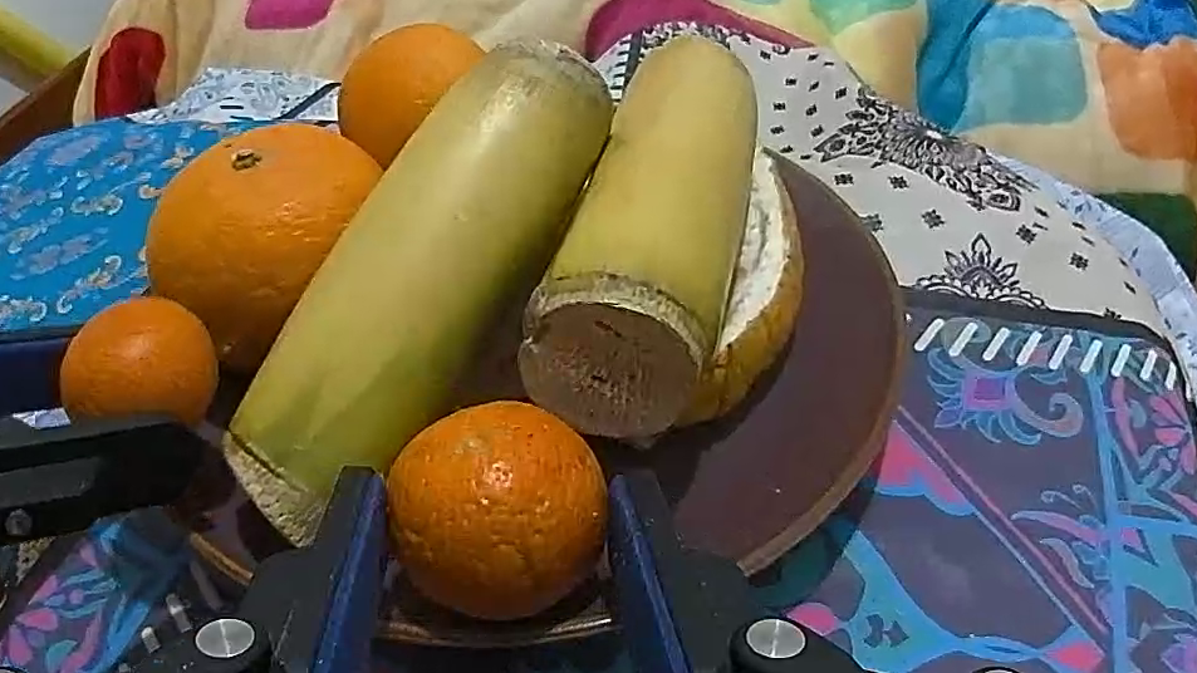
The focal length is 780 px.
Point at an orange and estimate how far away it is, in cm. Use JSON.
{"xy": [495, 501], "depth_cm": 11.2}
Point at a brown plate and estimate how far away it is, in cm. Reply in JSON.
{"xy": [752, 479], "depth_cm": 14.6}
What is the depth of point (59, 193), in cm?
31.3
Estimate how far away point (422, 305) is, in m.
0.141
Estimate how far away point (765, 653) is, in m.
0.073
